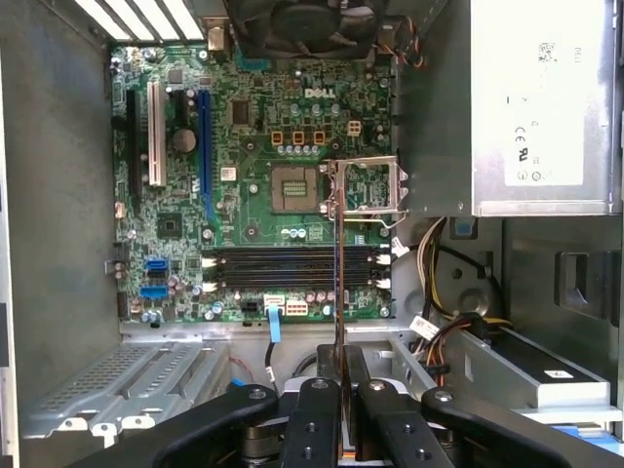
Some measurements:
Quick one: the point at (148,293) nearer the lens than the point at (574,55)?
no
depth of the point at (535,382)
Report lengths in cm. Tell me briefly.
Depth: 21.3 cm.
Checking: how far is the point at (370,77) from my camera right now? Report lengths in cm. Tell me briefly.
Approximately 33.4 cm.
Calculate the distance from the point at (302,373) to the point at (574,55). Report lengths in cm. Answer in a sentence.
My estimate is 31.5 cm.
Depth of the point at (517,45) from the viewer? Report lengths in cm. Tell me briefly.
Around 19.9 cm.
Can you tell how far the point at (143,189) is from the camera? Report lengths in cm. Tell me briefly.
About 33.8 cm.
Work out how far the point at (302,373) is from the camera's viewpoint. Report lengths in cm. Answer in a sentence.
It's 36.5 cm away.
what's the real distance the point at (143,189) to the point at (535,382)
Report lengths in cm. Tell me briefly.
Roughly 32.5 cm in a straight line.
